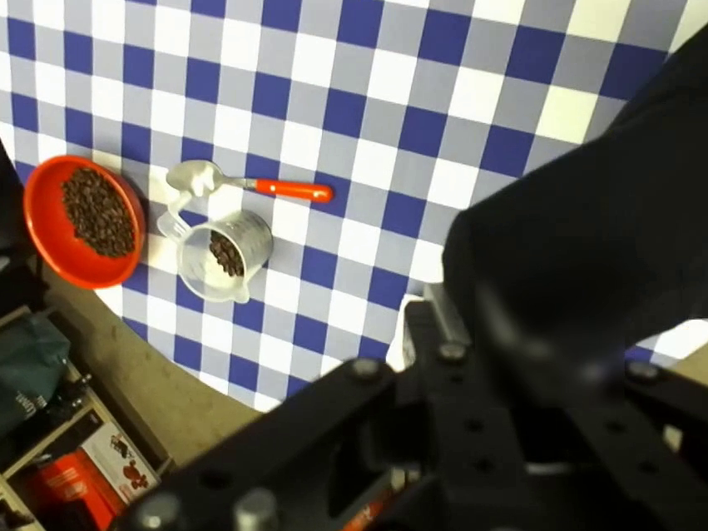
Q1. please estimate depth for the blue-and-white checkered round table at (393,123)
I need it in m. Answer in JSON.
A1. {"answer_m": 0.589}

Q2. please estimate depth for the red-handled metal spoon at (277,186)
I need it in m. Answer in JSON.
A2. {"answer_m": 0.650}

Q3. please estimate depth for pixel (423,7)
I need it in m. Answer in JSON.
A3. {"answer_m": 0.540}

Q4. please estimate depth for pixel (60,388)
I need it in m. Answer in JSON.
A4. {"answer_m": 1.979}

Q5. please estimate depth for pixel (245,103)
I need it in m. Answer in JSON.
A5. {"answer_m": 0.630}

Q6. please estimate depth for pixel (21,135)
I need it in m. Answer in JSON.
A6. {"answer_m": 0.752}

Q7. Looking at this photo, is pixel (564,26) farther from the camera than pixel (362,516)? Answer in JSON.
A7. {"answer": true}

